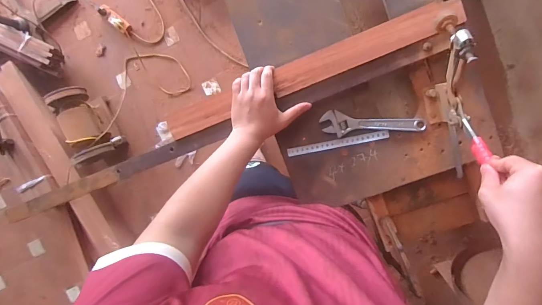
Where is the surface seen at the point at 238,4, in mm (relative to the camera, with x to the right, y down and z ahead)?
(-63, -287, 622)

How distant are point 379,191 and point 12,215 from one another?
0.795m

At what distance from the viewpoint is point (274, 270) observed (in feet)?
1.299

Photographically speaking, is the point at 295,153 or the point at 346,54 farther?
the point at 295,153

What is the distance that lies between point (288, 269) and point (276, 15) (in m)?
0.476

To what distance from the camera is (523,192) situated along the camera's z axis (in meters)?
0.369

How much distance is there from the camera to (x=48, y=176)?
4.979 ft

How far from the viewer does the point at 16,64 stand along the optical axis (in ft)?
4.983

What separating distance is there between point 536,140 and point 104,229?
5.682 ft

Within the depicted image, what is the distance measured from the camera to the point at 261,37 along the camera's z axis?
2.062ft

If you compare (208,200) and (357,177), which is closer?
(208,200)

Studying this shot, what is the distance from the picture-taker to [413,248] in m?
1.544

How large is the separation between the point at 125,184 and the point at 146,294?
1.376 meters

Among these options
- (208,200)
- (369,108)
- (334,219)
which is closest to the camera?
(208,200)

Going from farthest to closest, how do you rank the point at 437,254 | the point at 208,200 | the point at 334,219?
the point at 437,254, the point at 334,219, the point at 208,200

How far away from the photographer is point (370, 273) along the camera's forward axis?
1.408 ft

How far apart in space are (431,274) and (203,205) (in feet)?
4.780

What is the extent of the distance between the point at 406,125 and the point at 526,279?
32.9 cm

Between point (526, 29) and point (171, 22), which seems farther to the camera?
point (171, 22)

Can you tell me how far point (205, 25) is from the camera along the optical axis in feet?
4.939

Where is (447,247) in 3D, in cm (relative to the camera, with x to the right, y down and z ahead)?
(80.3, 43.1, 145.8)

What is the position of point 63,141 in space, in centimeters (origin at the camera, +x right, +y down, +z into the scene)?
(-93.0, -4.8, 143.5)

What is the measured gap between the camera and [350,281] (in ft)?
1.220
